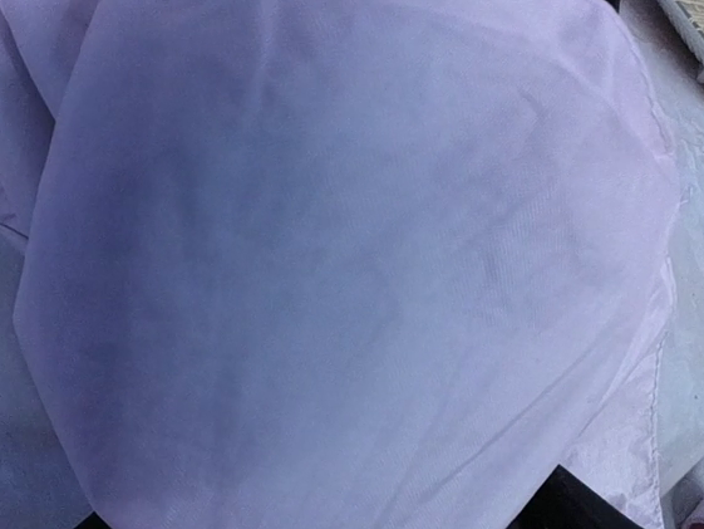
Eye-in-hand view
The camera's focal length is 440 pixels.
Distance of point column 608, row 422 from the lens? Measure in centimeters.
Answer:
It's 12.4 cm away.
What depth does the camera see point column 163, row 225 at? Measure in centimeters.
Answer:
About 10.5 cm.
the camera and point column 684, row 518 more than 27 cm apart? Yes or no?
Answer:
No.
